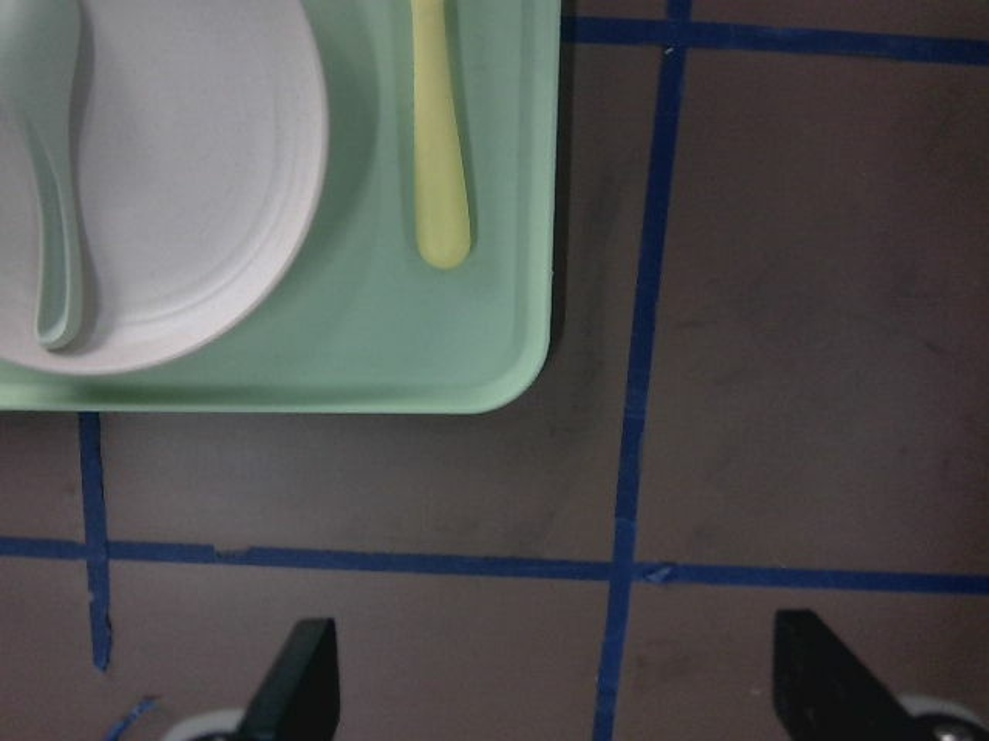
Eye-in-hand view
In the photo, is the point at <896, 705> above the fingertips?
No.
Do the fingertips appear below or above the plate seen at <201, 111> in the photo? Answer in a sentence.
The fingertips appear below the plate seen at <201, 111> in the photo.
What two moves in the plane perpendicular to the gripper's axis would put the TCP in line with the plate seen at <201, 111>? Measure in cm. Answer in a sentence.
The alignment correction needed for the plate seen at <201, 111> in gripper coordinates is 13.2 centimeters to the left and 14.9 centimeters up.
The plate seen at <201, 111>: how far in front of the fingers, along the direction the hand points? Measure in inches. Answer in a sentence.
Along the tool axis, the plate seen at <201, 111> sits beyond the tool tip by 5.6 inches.
